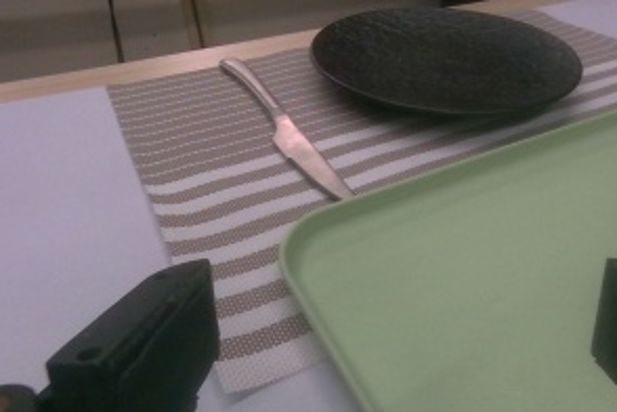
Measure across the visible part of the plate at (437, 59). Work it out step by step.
Physical span ≈ 20.2 cm
Opposite edges: (311, 52), (581, 70)
Span in the image = √((581 − 311)² + (70 − 52)²) = 271 px
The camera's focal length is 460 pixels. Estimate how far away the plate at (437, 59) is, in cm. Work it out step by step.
Depth = focal length × physical span ÷ span in the image = 460 × 20.2 ÷ 271 = 34.3 cm
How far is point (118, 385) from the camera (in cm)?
6.0
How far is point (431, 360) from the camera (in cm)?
18.3
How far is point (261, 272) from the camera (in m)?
0.216
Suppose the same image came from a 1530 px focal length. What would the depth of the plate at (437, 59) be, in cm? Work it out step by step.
Depth = focal length × physical span ÷ span in the image = 1530 × 20.2 ÷ 271 = 114.0 cm
